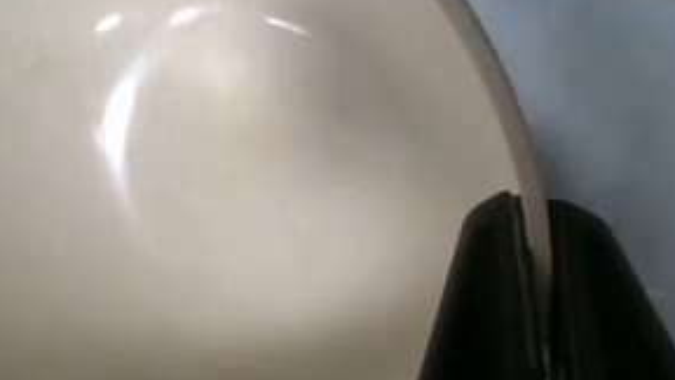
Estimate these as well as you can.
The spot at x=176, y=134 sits 18.4 centimetres from the camera.
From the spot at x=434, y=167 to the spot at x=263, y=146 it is 4.2 centimetres.
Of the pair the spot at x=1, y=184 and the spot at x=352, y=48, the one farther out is the spot at x=1, y=184.
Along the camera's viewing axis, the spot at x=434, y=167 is 15.3 centimetres out.
